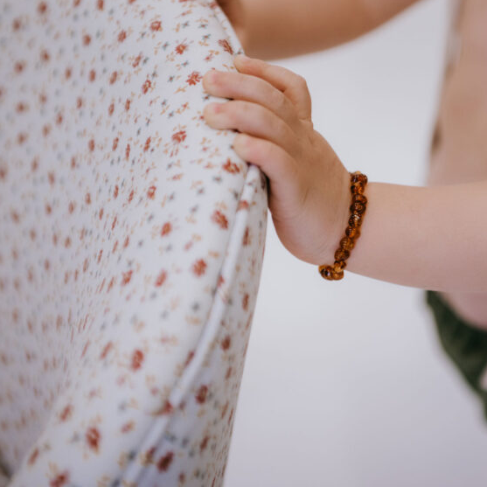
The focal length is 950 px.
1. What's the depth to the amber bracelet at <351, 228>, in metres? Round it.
Maybe 0.39m.
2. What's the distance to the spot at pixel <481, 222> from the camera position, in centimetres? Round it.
I'd estimate 40cm.
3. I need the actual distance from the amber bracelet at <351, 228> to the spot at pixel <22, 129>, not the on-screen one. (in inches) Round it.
Approximately 7in.
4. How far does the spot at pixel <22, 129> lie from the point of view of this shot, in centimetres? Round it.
Roughly 45cm.
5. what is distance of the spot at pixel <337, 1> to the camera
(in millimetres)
Roughly 512mm from the viewpoint.
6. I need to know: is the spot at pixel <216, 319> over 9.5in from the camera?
yes
